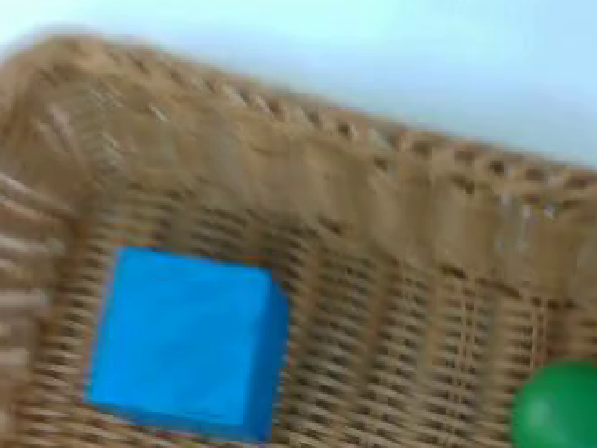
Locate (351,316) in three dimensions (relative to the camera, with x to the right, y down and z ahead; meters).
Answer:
(0.018, 0.033, 0.387)

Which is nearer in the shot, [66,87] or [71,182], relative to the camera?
[66,87]

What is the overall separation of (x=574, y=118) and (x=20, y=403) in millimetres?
223

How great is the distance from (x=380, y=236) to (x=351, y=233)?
1.1 centimetres

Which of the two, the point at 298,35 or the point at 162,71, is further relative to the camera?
the point at 298,35

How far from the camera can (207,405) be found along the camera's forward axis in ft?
1.076

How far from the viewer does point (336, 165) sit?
0.358 metres

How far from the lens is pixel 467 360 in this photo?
378 millimetres

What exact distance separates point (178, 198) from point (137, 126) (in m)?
0.036

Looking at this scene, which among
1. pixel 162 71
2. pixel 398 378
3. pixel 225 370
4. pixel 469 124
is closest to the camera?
pixel 225 370

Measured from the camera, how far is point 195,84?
351 mm

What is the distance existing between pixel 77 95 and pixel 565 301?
18.0 centimetres

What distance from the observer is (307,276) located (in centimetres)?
39.2

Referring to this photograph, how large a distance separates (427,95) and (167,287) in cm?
13.3

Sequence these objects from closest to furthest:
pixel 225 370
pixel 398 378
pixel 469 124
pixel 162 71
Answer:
pixel 225 370 → pixel 162 71 → pixel 398 378 → pixel 469 124

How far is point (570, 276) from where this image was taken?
1.209 ft

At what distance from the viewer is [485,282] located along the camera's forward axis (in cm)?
38.3

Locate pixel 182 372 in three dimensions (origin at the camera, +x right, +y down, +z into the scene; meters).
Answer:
(-0.035, 0.045, 0.331)

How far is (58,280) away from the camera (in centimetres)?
40.5

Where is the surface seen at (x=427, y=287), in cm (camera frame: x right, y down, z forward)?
(4.5, 2.2, 38.7)

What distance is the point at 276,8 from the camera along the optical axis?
0.428 metres

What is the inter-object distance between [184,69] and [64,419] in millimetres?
132

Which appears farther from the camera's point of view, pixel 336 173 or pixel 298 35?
pixel 298 35
